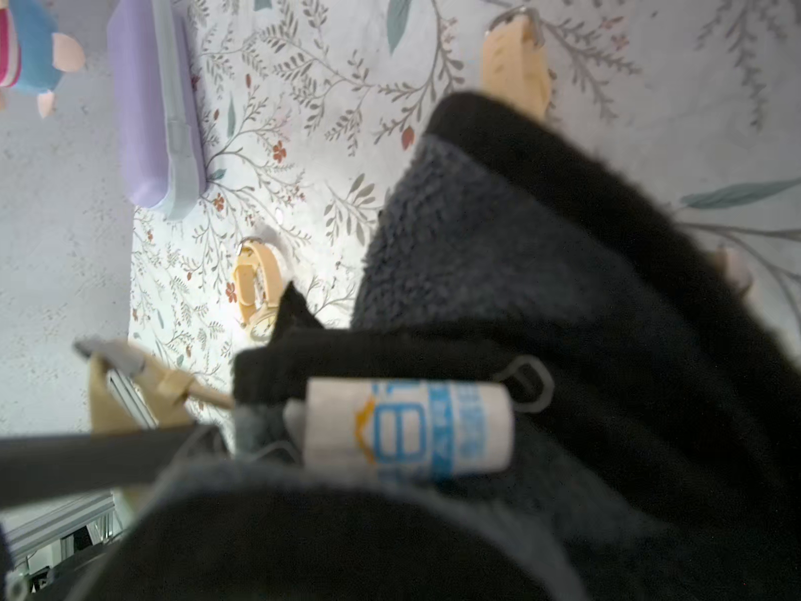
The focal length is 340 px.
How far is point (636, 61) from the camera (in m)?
0.121
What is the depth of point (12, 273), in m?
0.424
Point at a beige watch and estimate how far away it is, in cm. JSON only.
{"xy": [514, 73], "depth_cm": 11.5}
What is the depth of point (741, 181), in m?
0.109
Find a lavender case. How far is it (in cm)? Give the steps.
Location: (164, 172)
Endpoints: (117, 114), (195, 103)
Span in the image = √((195 − 117)² + (114 − 103)²) = 79 px
Real span ≈ 6.8 cm
Distance from the camera = focal length × real span ÷ span in the image = 340 × 6.8 ÷ 79 = 29.3 cm
